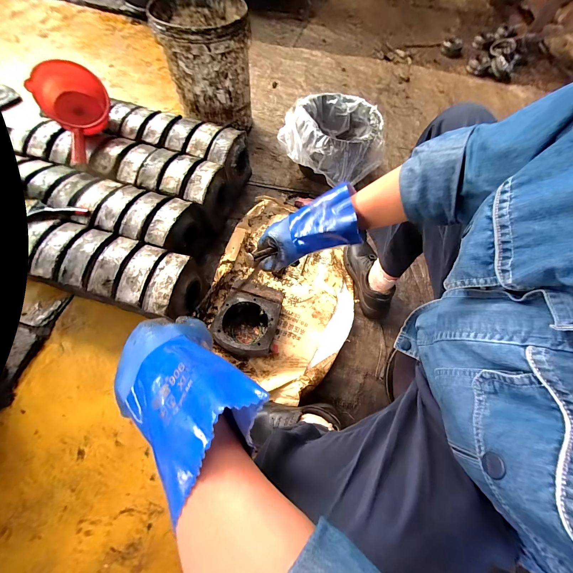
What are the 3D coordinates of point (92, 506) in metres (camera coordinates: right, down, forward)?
(-0.408, 0.461, 0.521)

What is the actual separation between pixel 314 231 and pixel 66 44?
1570 mm

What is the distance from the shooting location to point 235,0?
742mm

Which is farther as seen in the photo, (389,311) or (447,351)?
(389,311)

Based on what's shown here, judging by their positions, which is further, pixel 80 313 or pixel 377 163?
pixel 377 163

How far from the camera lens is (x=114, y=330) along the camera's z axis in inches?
26.89

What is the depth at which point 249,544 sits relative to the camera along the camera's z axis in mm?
143

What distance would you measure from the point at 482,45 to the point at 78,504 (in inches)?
81.35

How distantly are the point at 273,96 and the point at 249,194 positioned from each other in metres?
0.514

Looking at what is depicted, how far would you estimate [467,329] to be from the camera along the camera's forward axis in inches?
8.92

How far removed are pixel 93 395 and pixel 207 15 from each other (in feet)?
3.851

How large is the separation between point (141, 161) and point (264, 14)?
109.0cm

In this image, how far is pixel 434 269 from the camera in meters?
0.484

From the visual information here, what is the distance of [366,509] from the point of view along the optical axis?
0.204 m

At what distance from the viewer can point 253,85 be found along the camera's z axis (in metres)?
1.055

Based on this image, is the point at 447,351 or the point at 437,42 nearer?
the point at 447,351

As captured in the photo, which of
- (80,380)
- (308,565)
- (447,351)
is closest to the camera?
(308,565)

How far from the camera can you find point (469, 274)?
8.51 inches

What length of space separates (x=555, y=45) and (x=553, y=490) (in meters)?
1.827

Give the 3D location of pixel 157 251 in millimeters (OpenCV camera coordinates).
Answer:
(-315, -86, 608)

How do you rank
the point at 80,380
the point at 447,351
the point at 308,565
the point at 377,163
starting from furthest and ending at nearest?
the point at 377,163 → the point at 80,380 → the point at 447,351 → the point at 308,565

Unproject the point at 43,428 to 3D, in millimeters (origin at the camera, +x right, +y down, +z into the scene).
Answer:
(-555, 325, 569)

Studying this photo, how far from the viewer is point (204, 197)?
0.682 m
